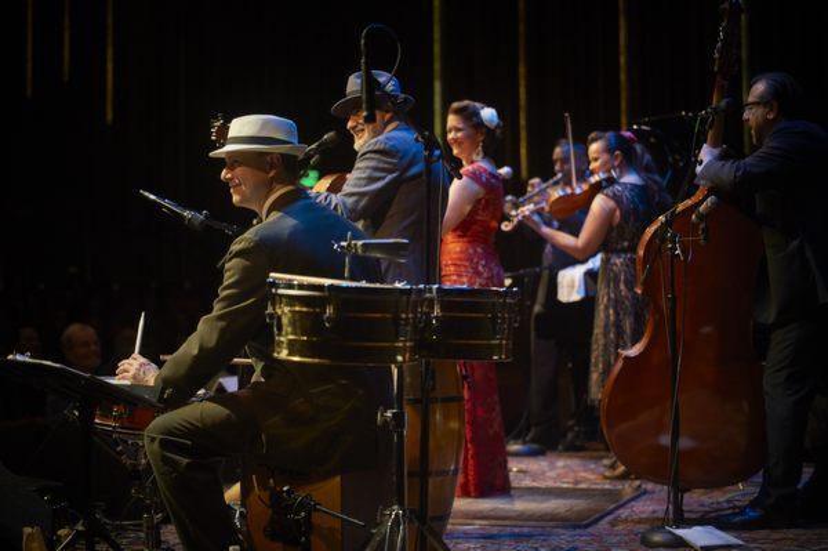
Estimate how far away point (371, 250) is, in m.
2.938
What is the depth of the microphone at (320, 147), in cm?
404.3
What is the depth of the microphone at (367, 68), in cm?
317.6
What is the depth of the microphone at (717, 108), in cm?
406.6
